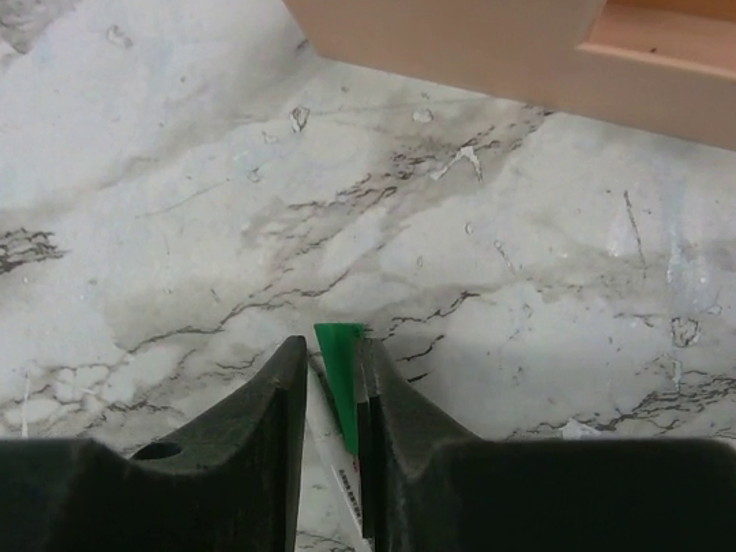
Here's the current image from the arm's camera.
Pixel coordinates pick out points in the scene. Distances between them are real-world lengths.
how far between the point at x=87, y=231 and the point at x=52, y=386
59 mm

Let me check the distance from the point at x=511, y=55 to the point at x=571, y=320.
78 mm

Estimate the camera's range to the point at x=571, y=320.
162 mm

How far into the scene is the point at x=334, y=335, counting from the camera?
164 mm

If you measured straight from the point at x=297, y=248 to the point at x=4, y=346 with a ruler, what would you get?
123 mm

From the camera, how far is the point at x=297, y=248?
180 mm

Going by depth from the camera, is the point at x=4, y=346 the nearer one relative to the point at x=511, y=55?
no

